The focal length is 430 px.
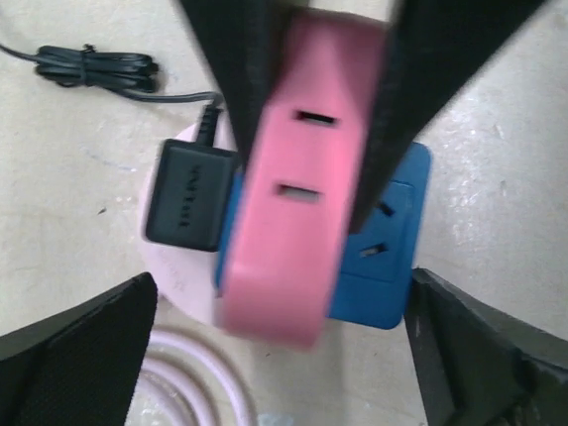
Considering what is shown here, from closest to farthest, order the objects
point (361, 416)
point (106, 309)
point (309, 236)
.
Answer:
1. point (309, 236)
2. point (106, 309)
3. point (361, 416)

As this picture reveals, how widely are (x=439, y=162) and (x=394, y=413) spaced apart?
0.127 m

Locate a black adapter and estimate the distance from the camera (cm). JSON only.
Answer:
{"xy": [188, 193], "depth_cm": 14.0}

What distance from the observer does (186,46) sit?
0.235 m

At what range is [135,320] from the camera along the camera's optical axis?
124 millimetres

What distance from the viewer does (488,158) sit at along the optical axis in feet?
0.707

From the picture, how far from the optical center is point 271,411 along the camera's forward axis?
20.7cm

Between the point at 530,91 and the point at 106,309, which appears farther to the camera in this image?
the point at 530,91

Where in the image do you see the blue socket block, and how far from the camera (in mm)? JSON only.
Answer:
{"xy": [382, 254], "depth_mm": 126}

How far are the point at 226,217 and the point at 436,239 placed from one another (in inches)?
4.82

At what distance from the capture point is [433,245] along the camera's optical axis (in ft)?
0.694

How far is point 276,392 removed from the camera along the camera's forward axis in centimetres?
20.8

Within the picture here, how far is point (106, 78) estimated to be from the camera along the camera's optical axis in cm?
22.9

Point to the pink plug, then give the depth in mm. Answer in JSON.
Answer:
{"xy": [286, 224], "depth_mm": 67}

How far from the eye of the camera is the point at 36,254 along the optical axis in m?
0.225

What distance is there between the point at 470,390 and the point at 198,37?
84 millimetres

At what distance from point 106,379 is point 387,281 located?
0.259ft

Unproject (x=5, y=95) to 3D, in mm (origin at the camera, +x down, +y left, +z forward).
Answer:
(-64, 152, 238)

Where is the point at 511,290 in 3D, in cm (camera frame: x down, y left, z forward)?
(3.9, -11.4, 20.6)

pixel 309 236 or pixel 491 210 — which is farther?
pixel 491 210
